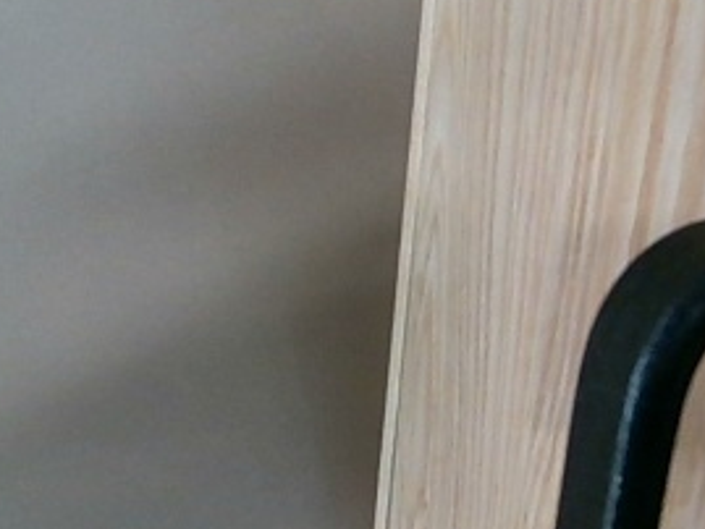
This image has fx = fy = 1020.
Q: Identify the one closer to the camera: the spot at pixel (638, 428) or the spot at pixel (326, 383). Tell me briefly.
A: Should be the spot at pixel (638, 428).
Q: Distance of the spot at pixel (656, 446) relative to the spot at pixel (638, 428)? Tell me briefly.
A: Roughly 0.3 centimetres.
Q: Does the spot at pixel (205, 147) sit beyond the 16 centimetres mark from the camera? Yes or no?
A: yes
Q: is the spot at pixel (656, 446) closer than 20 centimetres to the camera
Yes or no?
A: yes
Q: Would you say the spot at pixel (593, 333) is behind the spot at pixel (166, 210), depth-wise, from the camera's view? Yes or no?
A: no
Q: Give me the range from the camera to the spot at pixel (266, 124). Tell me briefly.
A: Around 34.3 centimetres.
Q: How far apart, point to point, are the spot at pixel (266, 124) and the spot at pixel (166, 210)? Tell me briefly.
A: 4.4 centimetres
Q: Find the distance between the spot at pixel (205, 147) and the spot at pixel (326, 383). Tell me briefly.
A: My estimate is 10.0 centimetres.
